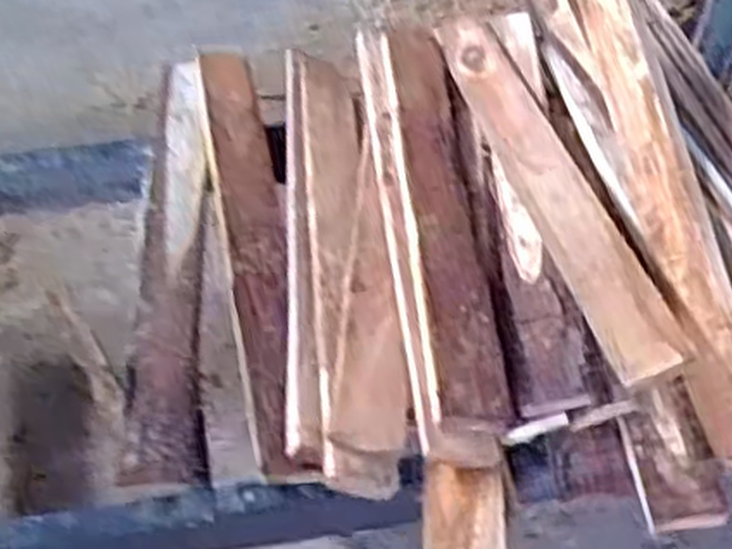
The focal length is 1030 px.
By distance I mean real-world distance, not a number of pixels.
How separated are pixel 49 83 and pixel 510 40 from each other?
0.751m

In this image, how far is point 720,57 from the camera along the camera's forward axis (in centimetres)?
109.2

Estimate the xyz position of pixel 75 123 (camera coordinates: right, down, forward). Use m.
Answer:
(-0.415, -0.216, 1.472)

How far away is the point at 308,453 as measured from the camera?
0.749m

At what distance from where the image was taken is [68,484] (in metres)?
1.018

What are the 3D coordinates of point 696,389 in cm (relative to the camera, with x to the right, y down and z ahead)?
(24.6, 8.5, 75.9)

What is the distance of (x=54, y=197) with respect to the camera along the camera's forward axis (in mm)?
1110

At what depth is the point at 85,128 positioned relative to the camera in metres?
1.460

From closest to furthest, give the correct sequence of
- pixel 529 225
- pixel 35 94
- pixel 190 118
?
pixel 529 225
pixel 190 118
pixel 35 94

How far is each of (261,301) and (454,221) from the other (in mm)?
177

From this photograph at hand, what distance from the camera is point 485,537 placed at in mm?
690

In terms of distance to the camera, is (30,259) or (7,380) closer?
(7,380)

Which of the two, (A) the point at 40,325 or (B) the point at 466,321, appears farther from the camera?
(A) the point at 40,325

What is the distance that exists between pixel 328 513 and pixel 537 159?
355mm

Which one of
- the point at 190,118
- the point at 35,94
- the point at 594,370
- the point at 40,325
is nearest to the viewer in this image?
the point at 594,370

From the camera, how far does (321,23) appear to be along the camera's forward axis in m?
1.525

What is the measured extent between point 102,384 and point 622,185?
1.864ft

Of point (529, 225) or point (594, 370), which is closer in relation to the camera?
point (594, 370)

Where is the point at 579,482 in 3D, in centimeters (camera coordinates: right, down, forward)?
(15.7, 15.3, 75.4)

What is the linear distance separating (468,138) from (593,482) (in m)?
0.360

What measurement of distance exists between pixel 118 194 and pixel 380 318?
46.3 cm

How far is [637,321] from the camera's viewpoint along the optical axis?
28.21 inches

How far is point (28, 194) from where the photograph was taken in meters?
1.103
